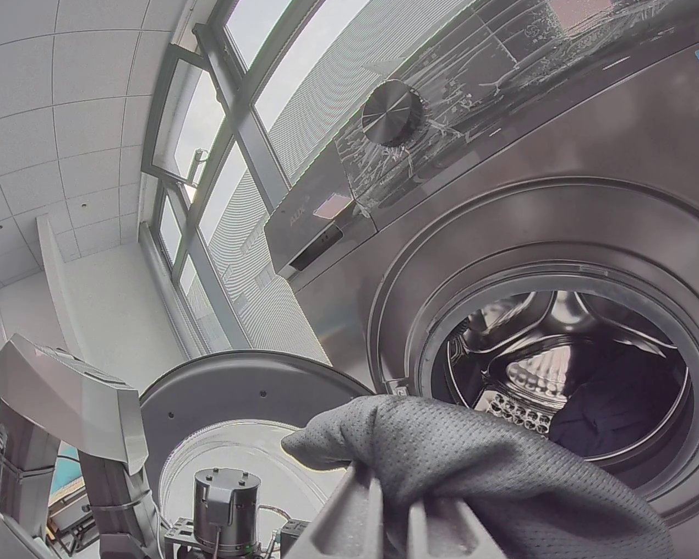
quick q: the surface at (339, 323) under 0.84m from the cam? Yes
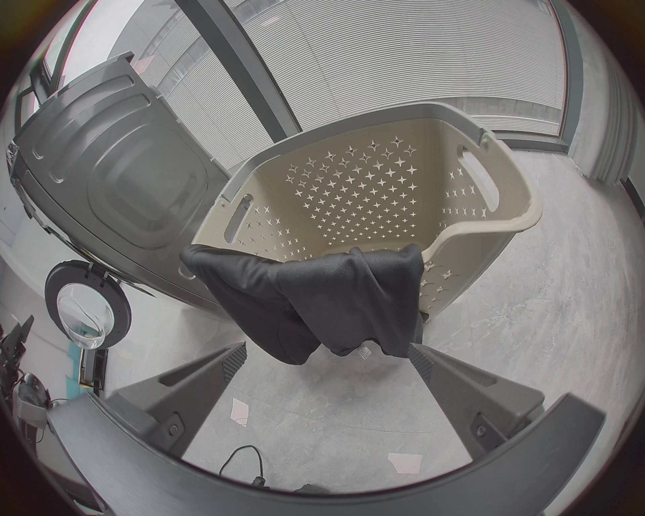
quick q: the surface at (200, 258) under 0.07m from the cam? No
